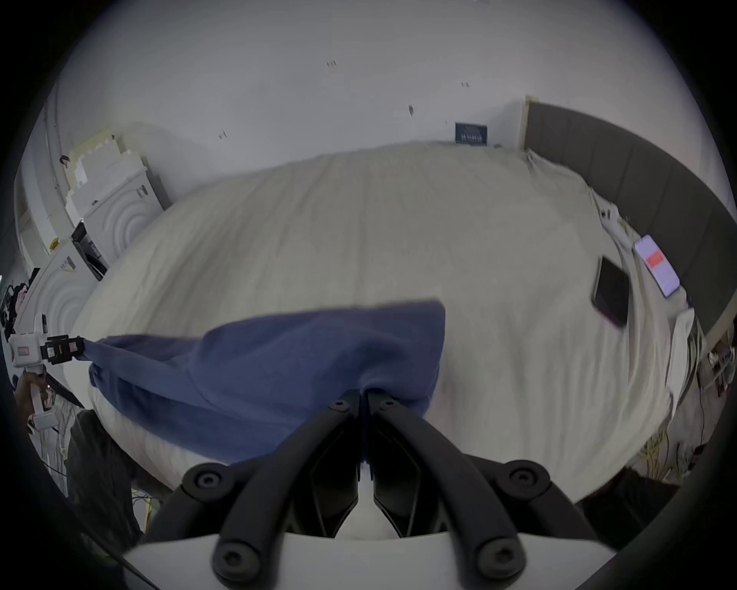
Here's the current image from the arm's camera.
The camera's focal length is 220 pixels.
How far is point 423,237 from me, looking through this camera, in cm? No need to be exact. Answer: about 32 cm
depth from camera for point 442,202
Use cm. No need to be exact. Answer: about 39 cm
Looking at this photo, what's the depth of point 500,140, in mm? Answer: about 821 mm
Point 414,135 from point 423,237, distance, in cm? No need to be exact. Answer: about 88 cm
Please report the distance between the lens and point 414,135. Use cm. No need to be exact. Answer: about 86 cm
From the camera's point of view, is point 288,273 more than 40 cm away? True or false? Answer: false
